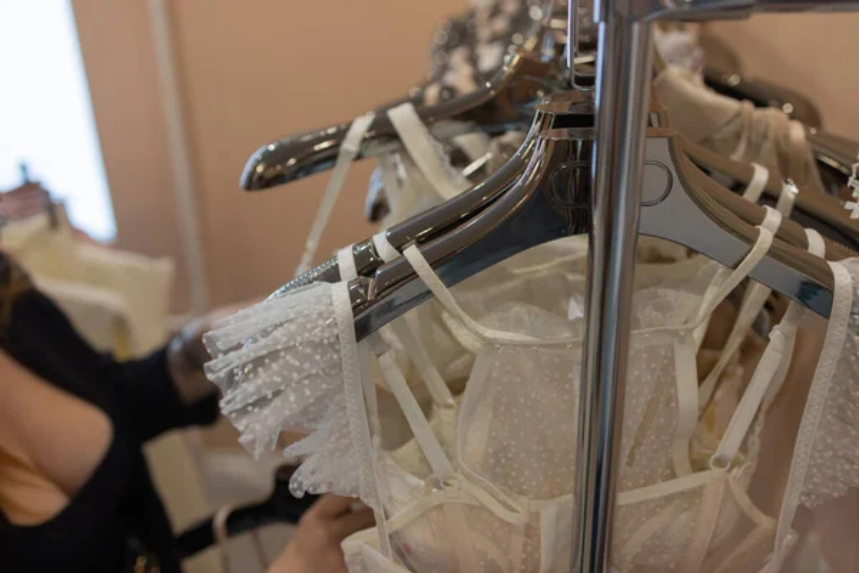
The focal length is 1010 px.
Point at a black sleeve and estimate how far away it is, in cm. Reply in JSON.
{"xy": [156, 397], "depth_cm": 137.7}
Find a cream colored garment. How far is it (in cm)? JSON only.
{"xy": [738, 128], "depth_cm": 91.1}
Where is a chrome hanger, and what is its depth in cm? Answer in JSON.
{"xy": [517, 165], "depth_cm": 69.5}
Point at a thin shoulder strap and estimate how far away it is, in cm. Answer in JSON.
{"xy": [818, 396], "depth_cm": 71.0}
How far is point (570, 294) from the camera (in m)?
0.844
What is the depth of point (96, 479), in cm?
114.2
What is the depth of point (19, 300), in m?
1.223
